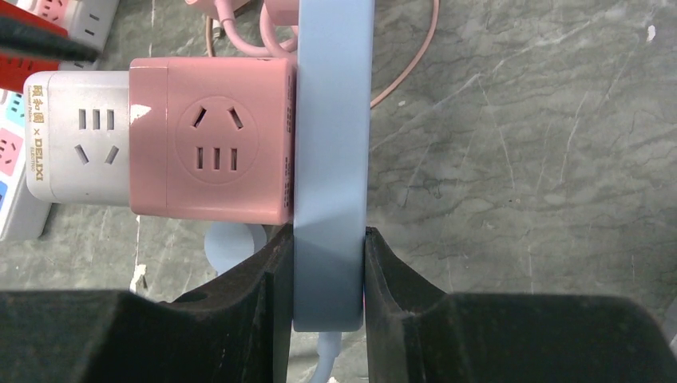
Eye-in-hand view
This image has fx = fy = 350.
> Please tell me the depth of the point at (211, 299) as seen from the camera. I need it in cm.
Around 7.1 cm.
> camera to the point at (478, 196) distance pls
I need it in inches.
Around 7.7 in.
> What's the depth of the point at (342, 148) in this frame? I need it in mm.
Around 124 mm.
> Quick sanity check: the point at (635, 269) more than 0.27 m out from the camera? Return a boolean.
False
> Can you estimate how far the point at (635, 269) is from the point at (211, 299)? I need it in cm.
Around 20.0 cm.
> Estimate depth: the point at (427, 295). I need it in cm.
Around 7.6 cm.
